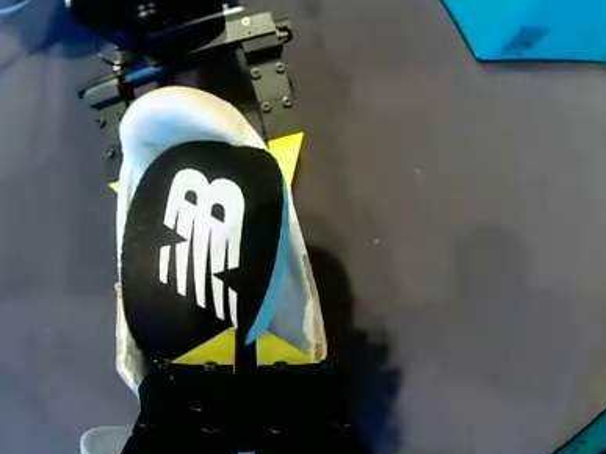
does the black insole at x=202, y=237 sit further than 30 cm away from the lens
(Y/N)
N.
does the spot at pixel x=212, y=163 sit further than 7.8 cm away from the lens
(Y/N)
Y.
does the spot at pixel x=354, y=329 sit further than 10 cm away from the lens
(Y/N)
Y.
does the spot at pixel x=459, y=251 sit further than 30 cm away from the lens
(Y/N)
N.
does the spot at pixel x=436, y=232 sit further than 52 cm away from the lens
(Y/N)
N.
does the spot at pixel x=86, y=75 sit further than 40 cm away from the lens
(Y/N)
N.
Tell me the distance between the camera and the spot at pixel x=43, y=13.
Approximately 23.8 cm.
How far off is the spot at pixel x=470, y=74 from whoever took this picture?
Approximately 24.2 cm.
